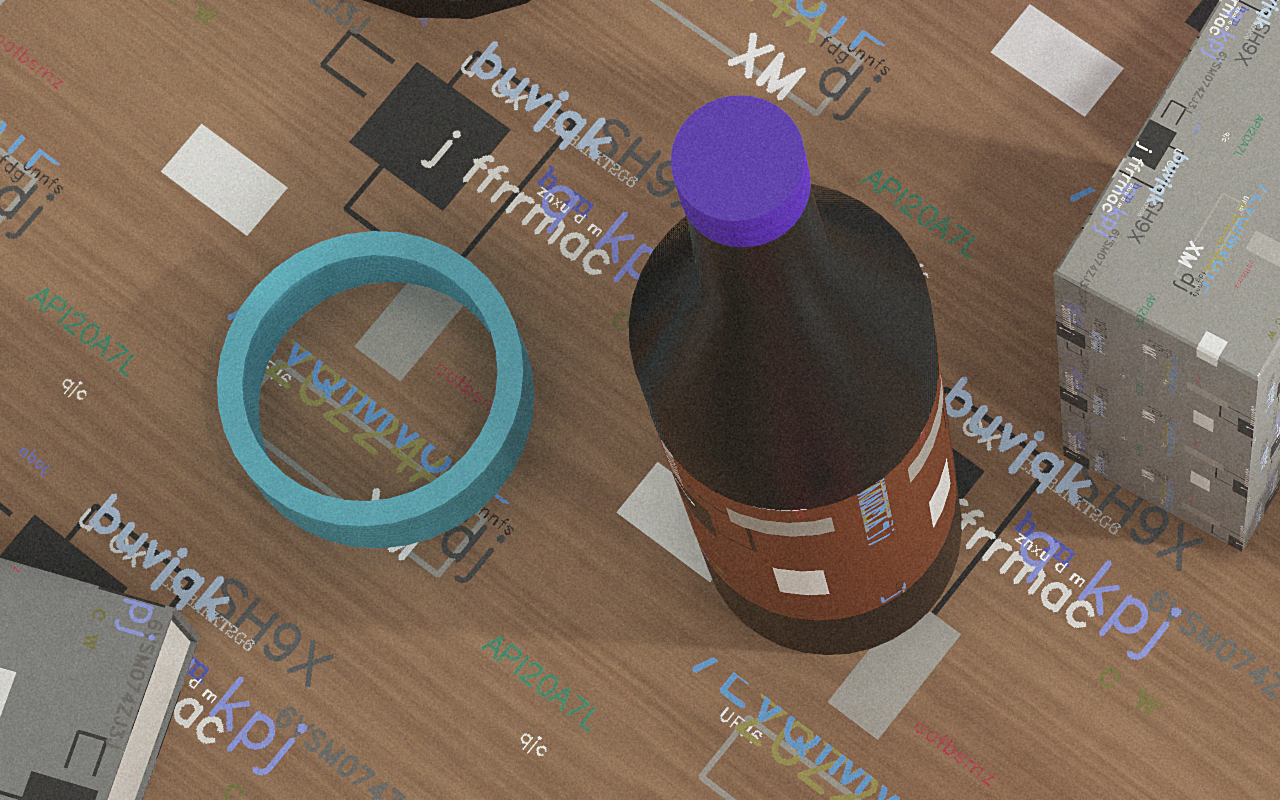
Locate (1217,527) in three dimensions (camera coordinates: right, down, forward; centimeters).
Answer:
(16.5, 3.6, 117.1)

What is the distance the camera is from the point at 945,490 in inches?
44.03

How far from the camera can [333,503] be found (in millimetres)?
1191

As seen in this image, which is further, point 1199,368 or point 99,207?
point 99,207

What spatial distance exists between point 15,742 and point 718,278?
0.320 m

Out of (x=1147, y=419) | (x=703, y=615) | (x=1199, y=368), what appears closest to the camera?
(x=1199, y=368)

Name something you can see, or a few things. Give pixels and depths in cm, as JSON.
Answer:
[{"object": "bottle", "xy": [796, 390], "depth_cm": 98.7}]

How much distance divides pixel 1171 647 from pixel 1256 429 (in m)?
0.120

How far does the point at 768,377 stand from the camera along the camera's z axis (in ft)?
3.225

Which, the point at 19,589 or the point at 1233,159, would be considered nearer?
the point at 1233,159

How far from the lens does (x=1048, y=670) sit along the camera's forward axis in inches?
46.30

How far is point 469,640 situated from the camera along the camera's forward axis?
1198mm

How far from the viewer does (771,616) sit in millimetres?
1155

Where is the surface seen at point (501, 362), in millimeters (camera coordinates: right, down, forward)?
(-41, -11, 1198)

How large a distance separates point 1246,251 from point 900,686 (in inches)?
7.93

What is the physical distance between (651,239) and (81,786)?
236 millimetres

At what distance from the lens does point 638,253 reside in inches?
48.40

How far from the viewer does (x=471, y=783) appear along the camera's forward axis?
1.185 m
